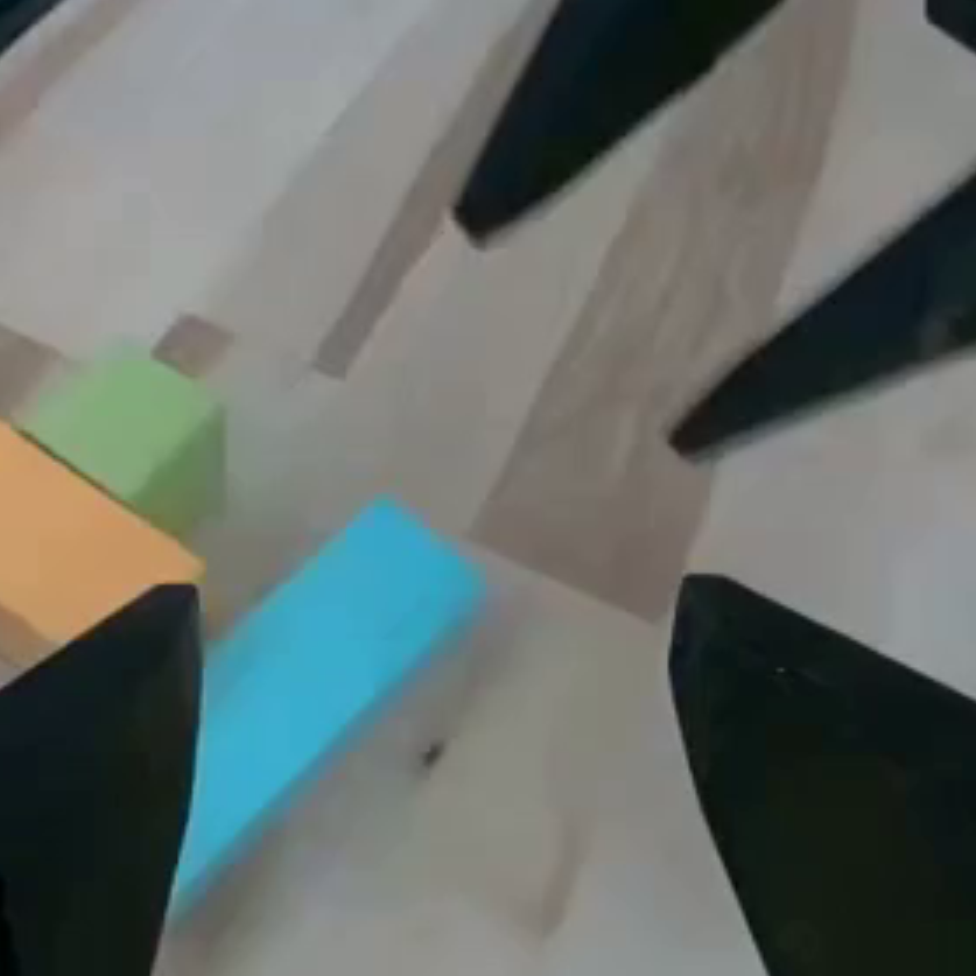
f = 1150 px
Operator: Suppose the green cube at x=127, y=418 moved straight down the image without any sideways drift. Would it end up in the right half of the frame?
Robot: No
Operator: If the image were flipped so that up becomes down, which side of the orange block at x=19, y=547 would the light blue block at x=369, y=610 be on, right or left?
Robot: Right
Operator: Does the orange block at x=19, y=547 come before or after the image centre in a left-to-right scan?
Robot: Before
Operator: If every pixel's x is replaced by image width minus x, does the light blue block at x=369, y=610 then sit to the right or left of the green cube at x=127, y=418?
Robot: Left
